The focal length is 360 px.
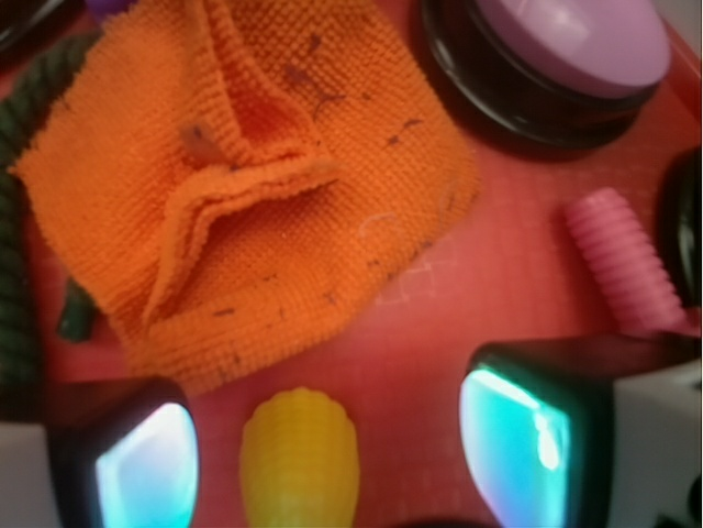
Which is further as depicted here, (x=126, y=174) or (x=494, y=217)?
(x=494, y=217)

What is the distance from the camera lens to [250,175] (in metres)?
0.072

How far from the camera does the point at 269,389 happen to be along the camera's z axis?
0.334 ft

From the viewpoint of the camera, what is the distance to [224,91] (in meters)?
0.068

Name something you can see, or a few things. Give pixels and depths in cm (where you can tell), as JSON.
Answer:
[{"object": "toy corn cob", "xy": [299, 458], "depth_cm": 8.1}, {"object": "dark green rope", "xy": [17, 276]}, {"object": "orange cloth", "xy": [253, 187], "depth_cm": 7.0}, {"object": "pink button", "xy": [571, 44], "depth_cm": 8.6}, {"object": "pink ridged bolt", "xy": [621, 257], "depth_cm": 9.8}]

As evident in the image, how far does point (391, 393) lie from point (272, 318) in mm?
48

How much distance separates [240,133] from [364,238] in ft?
0.117

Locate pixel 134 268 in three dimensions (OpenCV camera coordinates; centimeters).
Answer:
(-4.8, 0.0, 8.6)

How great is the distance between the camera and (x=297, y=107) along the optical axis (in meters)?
0.082

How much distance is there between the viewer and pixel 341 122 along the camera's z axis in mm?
88

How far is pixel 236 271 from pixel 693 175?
0.507 ft

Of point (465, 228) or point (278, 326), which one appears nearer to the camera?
point (278, 326)

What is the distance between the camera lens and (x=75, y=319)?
0.301 ft

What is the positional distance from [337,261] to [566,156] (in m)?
0.095

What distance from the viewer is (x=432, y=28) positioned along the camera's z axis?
104 mm

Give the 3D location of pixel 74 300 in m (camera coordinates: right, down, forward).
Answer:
(-0.068, 0.008, 0.092)

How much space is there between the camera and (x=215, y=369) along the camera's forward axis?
0.076 meters
